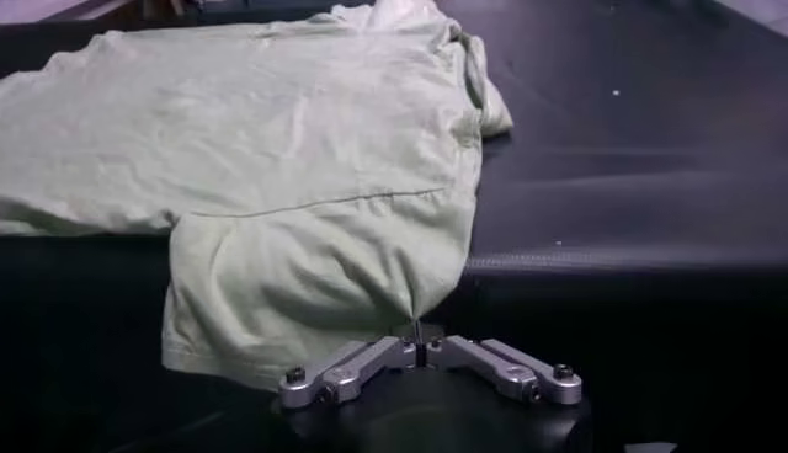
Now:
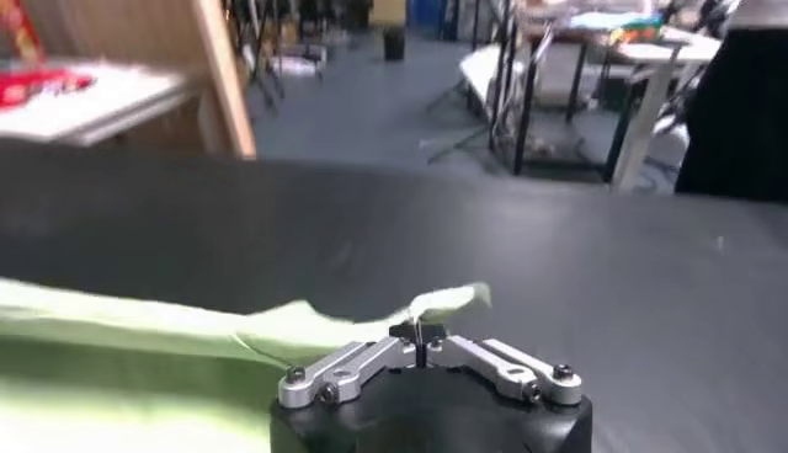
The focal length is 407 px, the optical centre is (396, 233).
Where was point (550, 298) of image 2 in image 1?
[495, 45]
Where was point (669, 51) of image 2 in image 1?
out of view
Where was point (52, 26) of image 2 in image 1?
out of view
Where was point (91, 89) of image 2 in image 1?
out of view
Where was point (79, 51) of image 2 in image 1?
out of view
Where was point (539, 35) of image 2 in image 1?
out of view
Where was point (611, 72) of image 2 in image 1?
out of view
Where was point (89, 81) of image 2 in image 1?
out of view
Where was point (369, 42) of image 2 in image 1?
out of view
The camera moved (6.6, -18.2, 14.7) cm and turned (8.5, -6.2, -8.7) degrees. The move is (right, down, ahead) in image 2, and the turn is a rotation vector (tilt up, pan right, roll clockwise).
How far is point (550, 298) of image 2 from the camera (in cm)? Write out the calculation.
Same point in image 1: (495, 45)
Lens distortion: small
With the camera's turn undone = (495, 45) rotated by (-8.5, 6.2, 8.7) degrees = (559, 128)
Shift in y = 128 - 298 = -170 px
Pixels from centre = 128 - 233 = -105 px
Depth = (focal length * move down - pixels from centre * move ahead) / shift = (407 * (-18.2) - (-105) * 14.7) / (-170) = (-7407.4 - (-1543.5)) / (-170) = -5863.9 / (-170) = 34.5 cm
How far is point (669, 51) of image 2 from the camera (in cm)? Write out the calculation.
Same point in image 1: out of view, so can't triangulate
Depth by eye: about 116.9 cm
